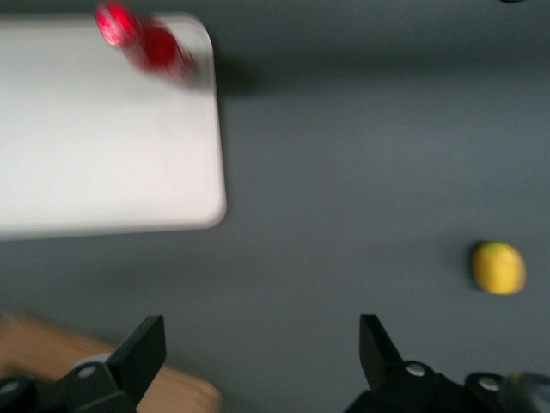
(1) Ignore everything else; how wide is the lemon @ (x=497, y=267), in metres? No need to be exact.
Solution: 0.09
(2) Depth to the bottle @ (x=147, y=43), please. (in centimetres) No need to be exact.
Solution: 30
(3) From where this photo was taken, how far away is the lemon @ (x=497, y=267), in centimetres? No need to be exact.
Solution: 46
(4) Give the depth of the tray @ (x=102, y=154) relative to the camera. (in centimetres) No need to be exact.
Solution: 45
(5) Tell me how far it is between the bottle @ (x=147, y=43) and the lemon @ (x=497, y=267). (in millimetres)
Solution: 509
